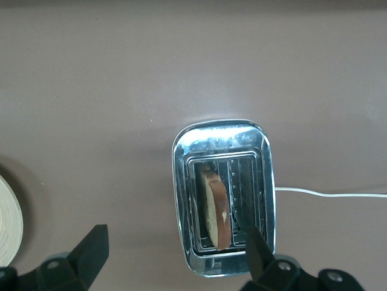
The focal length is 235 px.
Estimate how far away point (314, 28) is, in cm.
51.0
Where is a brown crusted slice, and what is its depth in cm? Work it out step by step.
Position in the image: (216, 209)
Edges: (213, 171), (221, 249)
Size in the image = √((221 − 213)² + (249 − 171)²) = 78 px
Actual size ≈ 11.2 cm
Depth = focal length × actual size / size in the image = 235 × 11.2 / 78 = 33.7 cm
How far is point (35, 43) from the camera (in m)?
0.506
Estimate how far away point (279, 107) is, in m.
0.528
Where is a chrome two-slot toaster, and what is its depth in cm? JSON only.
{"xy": [263, 182], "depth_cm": 35.8}
